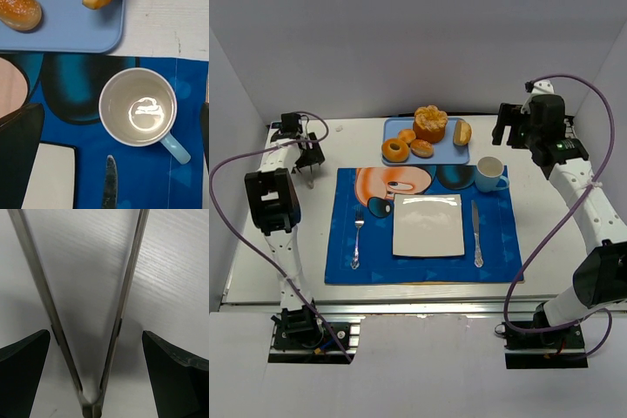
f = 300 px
Find the depth of the blue tray near [69, 24]. In mm, please. Format: JSON
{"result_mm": 451}
How much distance separates the camera from the spot at pixel [195, 141], in mm? Format: JSON
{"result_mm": 385}
From the spot at pixel [1, 155], how far is the blue tray near [69, 24], in mm? Format: JSON
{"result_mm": 367}
Looking from the camera, how much further away is the spot at pixel [102, 118] than the spot at pixel [1, 155], in mm? Format: JSON
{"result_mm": 205}
Could you estimate how far the spot at pixel [45, 23] is from the camera, in mm? Format: JSON
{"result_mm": 461}
If I'm looking through this camera, how far away is the spot at pixel [46, 97], in mm? Format: JSON
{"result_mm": 444}
distance camera the spot at pixel [65, 208]
In mm, please. Format: JSON
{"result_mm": 407}
